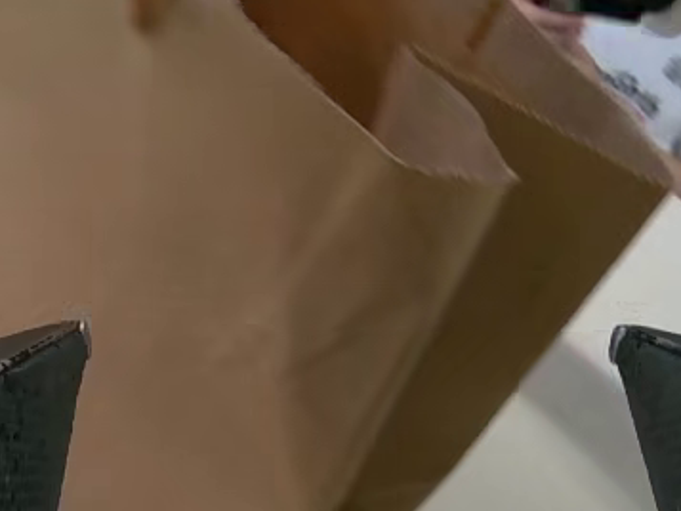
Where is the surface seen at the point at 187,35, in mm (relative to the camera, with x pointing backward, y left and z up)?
(-126, 26, 37)

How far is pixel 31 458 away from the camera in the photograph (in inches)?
2.97

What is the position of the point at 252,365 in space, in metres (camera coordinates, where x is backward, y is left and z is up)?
(-0.130, 0.015, -0.019)

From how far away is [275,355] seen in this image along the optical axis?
0.416 feet

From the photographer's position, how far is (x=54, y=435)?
83 mm

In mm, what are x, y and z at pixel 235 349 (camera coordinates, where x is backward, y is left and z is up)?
(-131, 19, -17)

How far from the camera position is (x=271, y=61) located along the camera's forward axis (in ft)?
0.381

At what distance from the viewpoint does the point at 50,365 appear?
0.083 metres

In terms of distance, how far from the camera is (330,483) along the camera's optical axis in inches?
5.20

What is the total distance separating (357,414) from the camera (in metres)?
0.126

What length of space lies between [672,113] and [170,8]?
0.976 meters

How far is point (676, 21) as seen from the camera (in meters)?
0.342

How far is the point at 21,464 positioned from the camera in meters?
0.073
